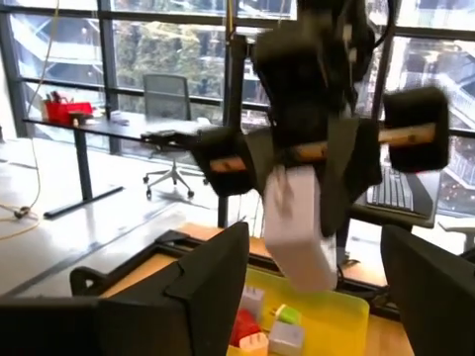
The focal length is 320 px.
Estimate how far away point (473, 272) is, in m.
0.071
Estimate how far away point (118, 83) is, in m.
3.773
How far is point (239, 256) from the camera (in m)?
0.092
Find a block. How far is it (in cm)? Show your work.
Position in the image: (296, 222)
Edge pixels: (263, 233), (320, 228)
Span in pixels = √((320 − 263)² + (233 − 228)²) = 57 px
True span ≈ 3.1 cm
Distance = focal length × true span / span in pixels = 320 × 3.1 / 57 = 17.4 cm
